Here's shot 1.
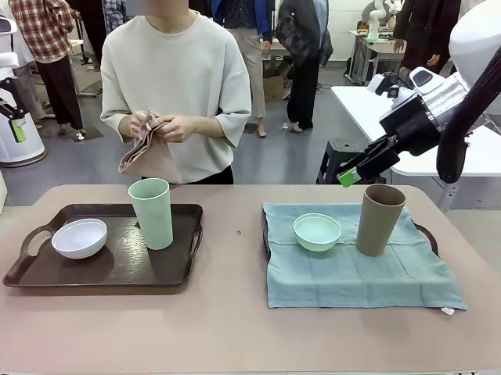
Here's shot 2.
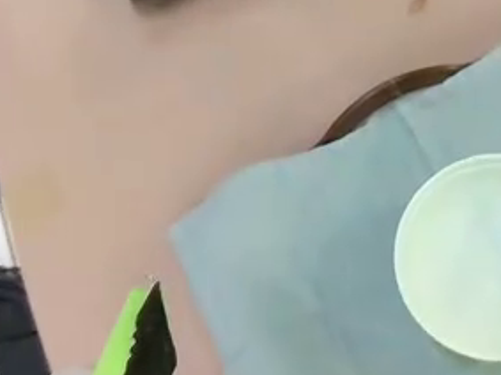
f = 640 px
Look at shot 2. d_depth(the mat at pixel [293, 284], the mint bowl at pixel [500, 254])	5.7 centimeters
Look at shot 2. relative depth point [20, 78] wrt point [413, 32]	9.5 centimeters
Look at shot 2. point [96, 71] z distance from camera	50.0 centimeters
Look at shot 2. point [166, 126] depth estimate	46.7 centimeters
